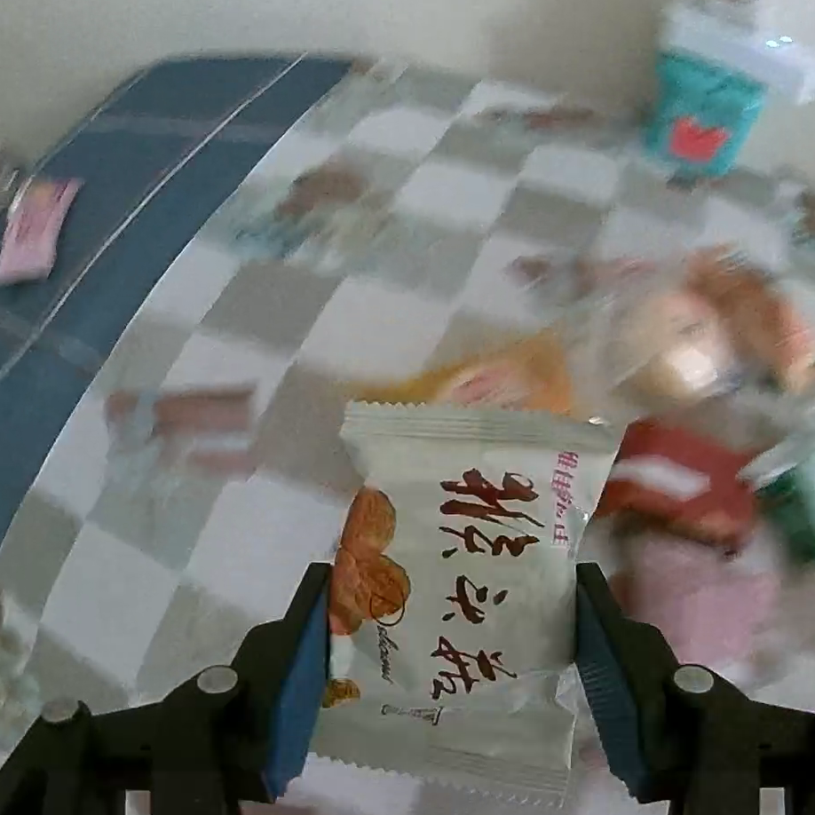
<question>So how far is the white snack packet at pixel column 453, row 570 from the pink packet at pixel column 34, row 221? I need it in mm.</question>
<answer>around 396 mm</answer>
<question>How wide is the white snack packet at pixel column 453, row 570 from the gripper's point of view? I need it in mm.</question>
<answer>around 49 mm</answer>
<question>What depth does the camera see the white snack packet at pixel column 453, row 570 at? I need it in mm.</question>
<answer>around 106 mm</answer>
